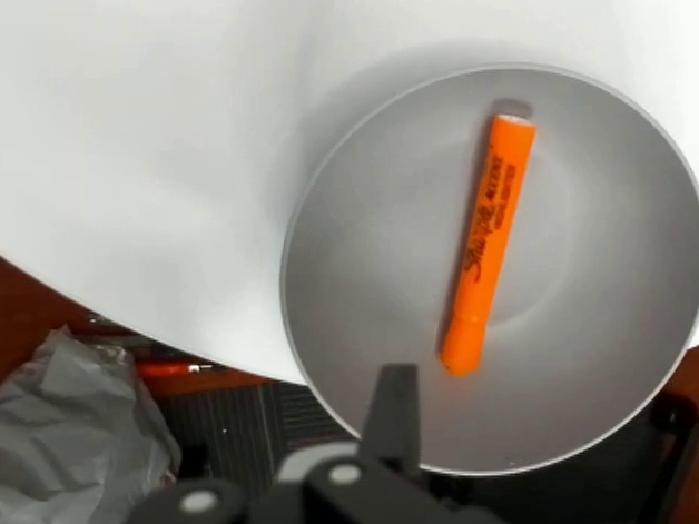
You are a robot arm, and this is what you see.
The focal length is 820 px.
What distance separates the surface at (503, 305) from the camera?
38.4 cm
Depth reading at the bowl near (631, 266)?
35.8 cm
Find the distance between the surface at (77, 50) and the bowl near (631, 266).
24.6 cm
